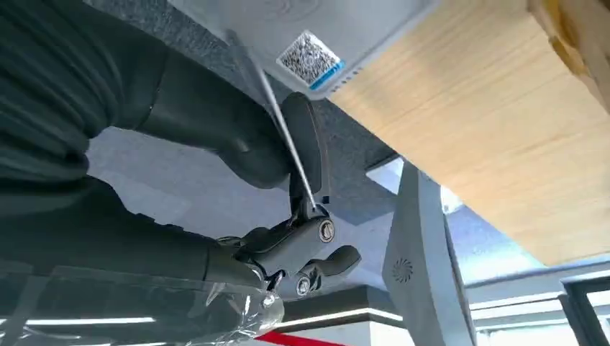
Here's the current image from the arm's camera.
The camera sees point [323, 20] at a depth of 0.13 meters.
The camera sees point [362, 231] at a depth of 2.07 meters.
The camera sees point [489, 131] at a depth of 0.22 meters.
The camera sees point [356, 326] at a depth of 2.84 meters.
